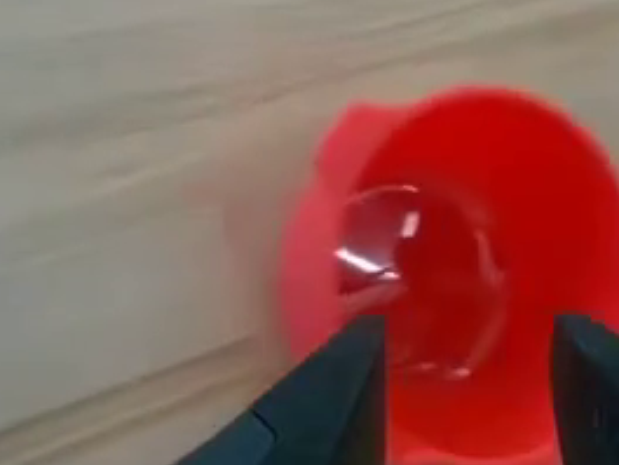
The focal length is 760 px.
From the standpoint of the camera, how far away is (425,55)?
205 mm

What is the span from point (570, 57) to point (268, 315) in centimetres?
12.1

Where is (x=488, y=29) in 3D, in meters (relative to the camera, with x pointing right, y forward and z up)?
(0.052, 0.213, 0.058)

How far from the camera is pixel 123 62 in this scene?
17.8cm

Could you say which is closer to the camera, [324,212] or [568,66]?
[324,212]

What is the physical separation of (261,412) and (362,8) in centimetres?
14.7

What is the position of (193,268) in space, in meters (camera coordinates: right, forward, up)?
(-0.026, 0.182, -0.008)

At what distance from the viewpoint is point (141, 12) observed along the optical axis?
7.10 inches

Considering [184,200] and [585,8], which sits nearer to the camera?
[184,200]

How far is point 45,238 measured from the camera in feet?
0.56

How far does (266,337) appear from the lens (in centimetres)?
18.7

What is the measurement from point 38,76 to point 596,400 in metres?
0.14

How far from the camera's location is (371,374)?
0.278 feet

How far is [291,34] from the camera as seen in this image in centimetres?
19.3

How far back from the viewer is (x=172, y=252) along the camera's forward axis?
18.1cm

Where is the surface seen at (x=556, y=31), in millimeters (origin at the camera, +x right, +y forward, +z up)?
(75, 221, 61)

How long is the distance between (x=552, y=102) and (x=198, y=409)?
0.13 m

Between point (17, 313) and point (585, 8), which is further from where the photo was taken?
point (585, 8)

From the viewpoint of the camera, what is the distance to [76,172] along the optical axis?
0.572 feet

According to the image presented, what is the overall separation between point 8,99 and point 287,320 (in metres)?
0.08

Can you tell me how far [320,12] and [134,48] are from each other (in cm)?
4.7
